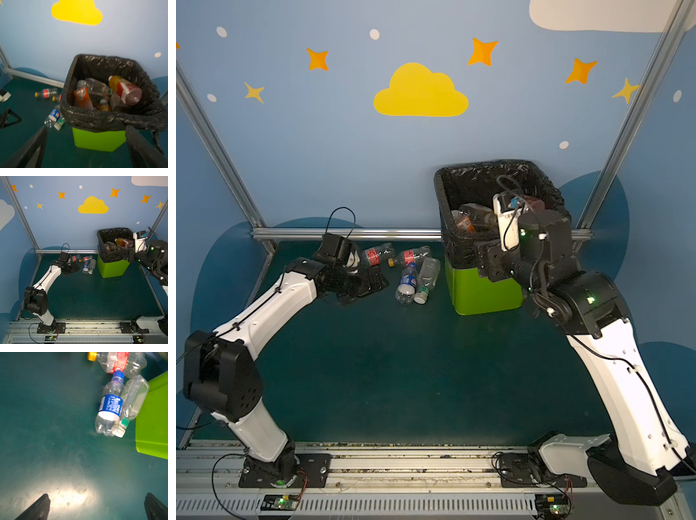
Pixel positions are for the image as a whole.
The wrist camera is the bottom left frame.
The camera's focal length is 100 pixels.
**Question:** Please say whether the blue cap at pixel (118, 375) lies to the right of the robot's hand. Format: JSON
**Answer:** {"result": true}

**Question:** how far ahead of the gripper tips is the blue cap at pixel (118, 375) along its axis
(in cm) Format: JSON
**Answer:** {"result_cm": 22.7}

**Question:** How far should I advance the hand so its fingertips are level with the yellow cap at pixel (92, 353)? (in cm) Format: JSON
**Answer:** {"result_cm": 22.9}

